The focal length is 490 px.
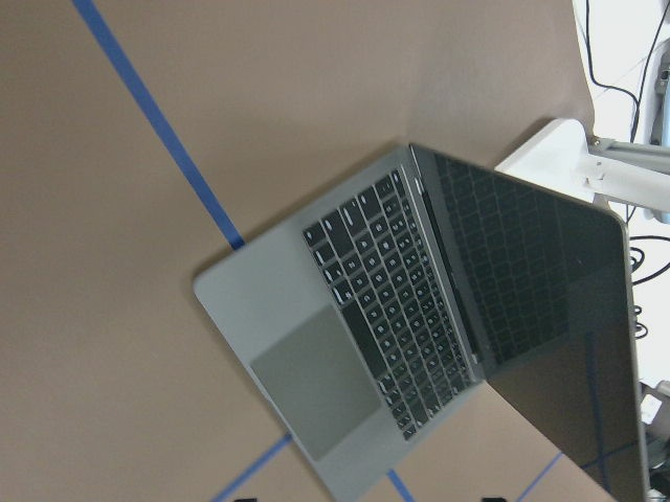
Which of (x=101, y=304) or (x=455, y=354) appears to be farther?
(x=455, y=354)

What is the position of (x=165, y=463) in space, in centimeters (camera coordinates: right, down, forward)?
(-13.5, 16.8, 38.7)

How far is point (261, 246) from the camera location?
375 mm

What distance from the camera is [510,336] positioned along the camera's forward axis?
0.428m

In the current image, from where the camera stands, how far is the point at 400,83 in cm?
39.7

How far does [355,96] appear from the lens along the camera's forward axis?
381 millimetres

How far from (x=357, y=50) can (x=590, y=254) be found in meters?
0.222

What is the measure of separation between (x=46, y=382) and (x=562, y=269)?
0.354 m

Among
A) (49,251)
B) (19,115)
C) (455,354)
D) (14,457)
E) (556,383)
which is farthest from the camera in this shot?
(455,354)

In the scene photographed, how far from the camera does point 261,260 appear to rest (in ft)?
1.240

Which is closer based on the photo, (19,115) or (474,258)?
(19,115)

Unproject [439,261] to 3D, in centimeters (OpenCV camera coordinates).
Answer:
(10.0, 0.8, 46.4)

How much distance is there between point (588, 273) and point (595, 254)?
0.018 meters

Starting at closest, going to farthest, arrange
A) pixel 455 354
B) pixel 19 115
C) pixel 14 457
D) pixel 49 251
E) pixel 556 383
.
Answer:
pixel 19 115, pixel 49 251, pixel 14 457, pixel 556 383, pixel 455 354

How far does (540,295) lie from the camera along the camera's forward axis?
360 mm

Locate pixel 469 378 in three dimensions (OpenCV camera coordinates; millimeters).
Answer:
(148, 138, 536)

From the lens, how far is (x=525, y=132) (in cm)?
48.4

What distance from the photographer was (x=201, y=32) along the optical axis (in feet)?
1.032

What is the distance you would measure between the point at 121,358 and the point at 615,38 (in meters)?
0.732

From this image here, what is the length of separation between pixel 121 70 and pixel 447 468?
1.736 ft

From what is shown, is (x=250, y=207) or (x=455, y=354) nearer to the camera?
(x=250, y=207)

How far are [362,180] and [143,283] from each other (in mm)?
188

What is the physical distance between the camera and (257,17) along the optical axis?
328 mm
